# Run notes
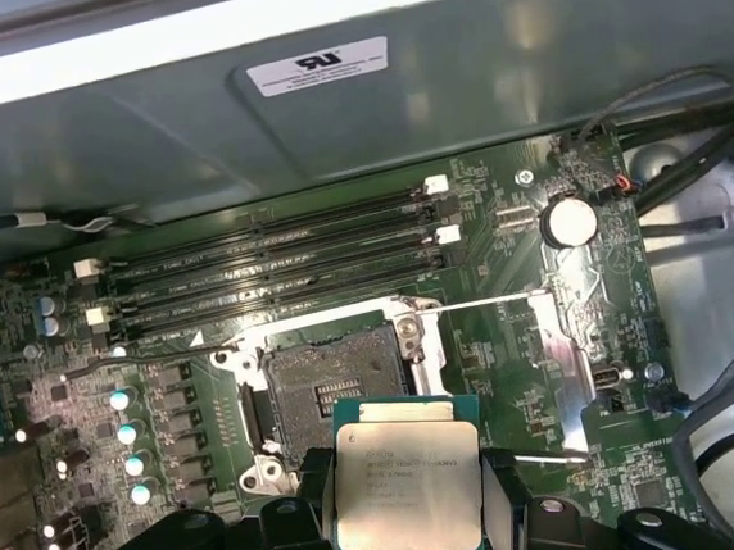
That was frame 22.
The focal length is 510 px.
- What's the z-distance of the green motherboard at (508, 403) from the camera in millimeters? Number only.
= 219
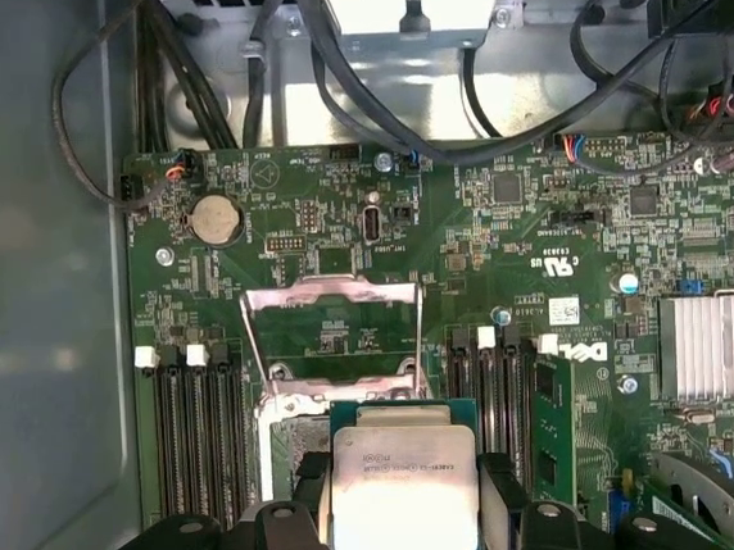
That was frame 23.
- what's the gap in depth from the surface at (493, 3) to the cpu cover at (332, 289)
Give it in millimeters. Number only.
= 83
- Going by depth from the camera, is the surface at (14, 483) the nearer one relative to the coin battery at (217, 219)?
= Yep.
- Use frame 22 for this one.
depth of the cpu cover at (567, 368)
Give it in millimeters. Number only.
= 216
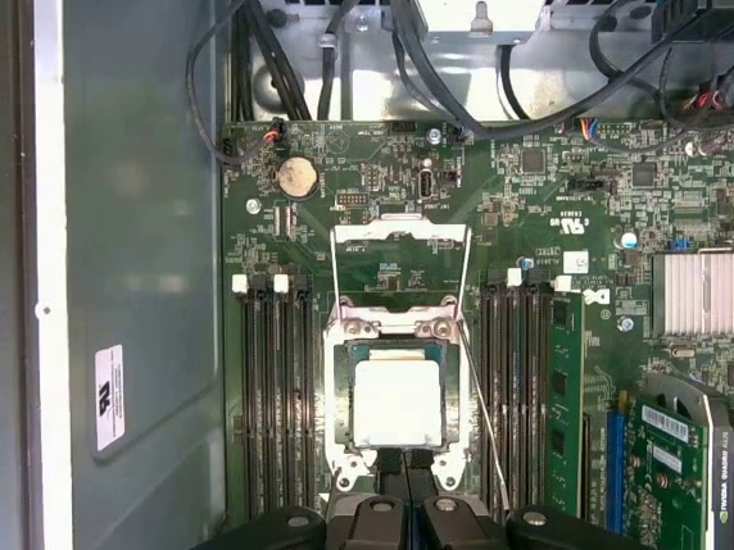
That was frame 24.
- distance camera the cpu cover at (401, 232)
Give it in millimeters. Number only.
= 265
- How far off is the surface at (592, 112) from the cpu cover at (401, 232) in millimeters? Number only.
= 125
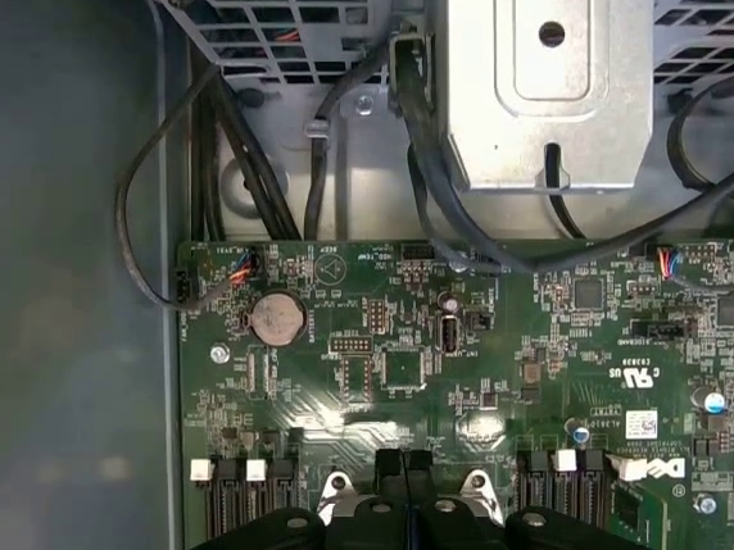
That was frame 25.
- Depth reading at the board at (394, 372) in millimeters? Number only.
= 203
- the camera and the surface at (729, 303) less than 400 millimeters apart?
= Yep.
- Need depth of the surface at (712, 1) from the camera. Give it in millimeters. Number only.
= 135
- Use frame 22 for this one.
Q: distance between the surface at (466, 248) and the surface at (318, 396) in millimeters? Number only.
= 91
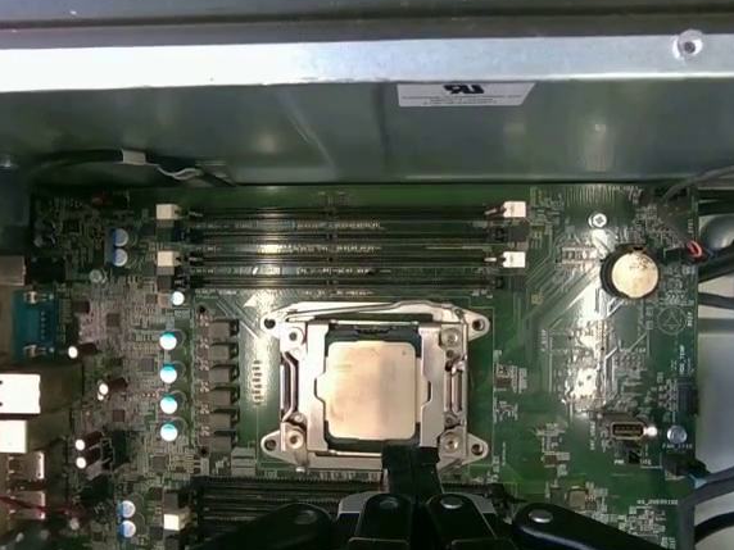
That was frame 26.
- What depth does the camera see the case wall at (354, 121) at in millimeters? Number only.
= 141
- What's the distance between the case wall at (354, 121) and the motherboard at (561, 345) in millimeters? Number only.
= 143
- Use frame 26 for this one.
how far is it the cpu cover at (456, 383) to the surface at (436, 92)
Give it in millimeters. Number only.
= 139
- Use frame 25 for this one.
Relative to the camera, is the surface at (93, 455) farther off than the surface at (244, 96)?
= Nope.
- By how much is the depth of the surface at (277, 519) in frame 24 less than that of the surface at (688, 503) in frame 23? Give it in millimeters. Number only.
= 67
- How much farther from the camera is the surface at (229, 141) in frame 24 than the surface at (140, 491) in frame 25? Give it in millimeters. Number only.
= 83
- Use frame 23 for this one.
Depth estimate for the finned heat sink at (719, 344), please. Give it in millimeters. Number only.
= 205
